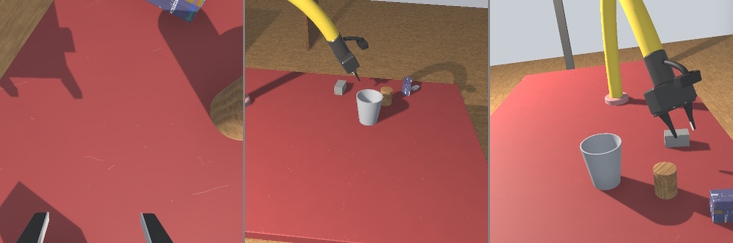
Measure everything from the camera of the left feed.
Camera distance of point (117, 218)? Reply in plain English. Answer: 17.9 cm from the camera.
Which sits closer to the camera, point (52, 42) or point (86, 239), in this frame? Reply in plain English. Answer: Point (86, 239) is closer.
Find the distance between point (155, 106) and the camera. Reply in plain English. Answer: Close to 20.5 cm.
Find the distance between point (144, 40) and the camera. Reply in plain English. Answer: The depth is 22.1 cm.
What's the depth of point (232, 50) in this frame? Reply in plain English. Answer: Looks like 22.5 cm.
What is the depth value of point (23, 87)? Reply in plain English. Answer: The camera is 19.9 cm from point (23, 87).
